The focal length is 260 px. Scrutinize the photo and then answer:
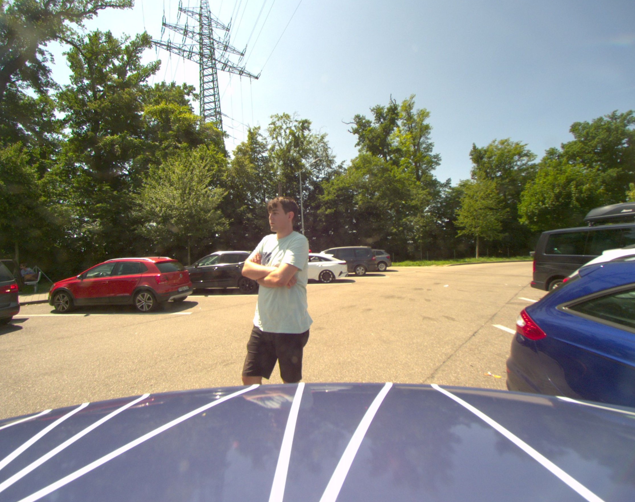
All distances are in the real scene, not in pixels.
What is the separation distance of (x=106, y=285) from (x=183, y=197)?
10446 mm

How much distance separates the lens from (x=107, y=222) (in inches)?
771

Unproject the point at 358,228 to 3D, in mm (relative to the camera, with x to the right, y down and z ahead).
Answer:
(4933, -2627, 31639)

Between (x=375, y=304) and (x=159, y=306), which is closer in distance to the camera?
(x=159, y=306)

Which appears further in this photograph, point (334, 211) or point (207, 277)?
point (334, 211)

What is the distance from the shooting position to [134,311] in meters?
7.48

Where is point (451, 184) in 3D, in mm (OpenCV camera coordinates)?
(19939, -9879, 40323)

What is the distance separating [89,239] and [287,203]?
58.6 ft

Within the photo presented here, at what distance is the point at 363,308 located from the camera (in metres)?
7.36

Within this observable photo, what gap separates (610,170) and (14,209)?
72351 millimetres

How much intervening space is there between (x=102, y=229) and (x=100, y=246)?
2.10 metres

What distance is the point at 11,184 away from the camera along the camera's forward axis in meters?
11.2

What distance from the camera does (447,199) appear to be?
120 feet

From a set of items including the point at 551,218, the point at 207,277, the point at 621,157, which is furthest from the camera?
the point at 621,157

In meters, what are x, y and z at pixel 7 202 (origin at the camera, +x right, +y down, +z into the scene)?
(-13.72, -2.14, 10.63)

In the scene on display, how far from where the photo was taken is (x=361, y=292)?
32.2 feet

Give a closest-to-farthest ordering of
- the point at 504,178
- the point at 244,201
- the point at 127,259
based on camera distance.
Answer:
the point at 127,259, the point at 244,201, the point at 504,178

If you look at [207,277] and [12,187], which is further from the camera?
[12,187]

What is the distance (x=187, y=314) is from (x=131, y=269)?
1.92 m

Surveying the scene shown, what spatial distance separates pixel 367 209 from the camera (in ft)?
97.2

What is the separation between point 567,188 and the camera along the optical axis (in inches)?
998

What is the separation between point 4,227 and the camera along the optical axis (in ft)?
34.0

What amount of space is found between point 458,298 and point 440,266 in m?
14.3
